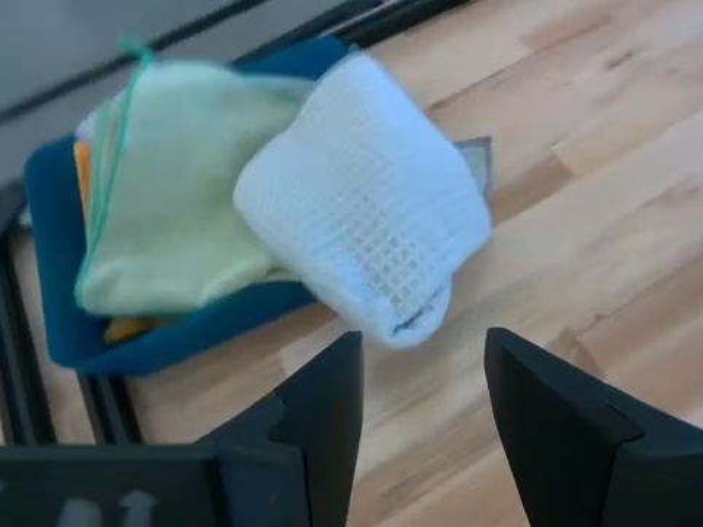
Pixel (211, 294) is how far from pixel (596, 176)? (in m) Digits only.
0.302
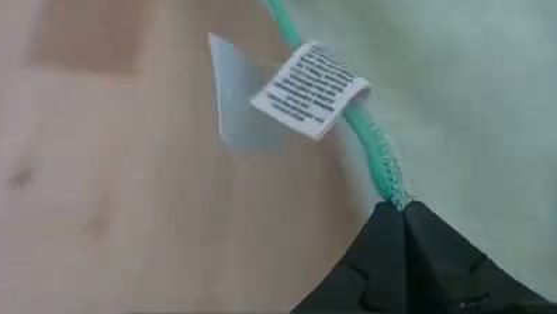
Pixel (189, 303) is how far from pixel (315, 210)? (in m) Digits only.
0.062
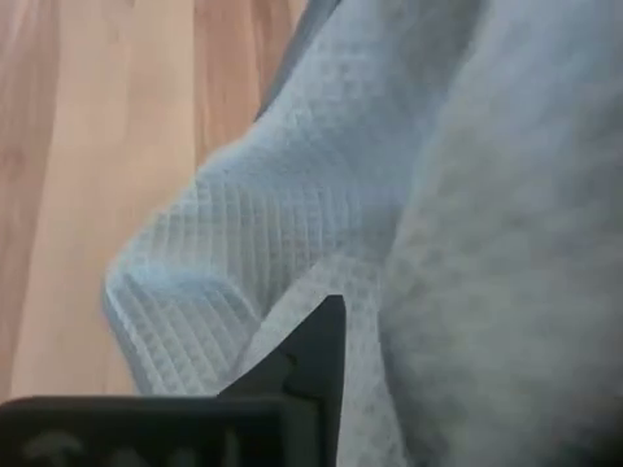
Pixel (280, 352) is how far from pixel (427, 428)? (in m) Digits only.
0.029
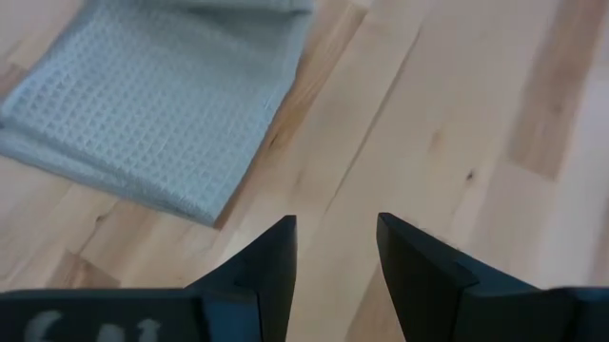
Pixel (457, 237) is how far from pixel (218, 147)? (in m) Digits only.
0.167
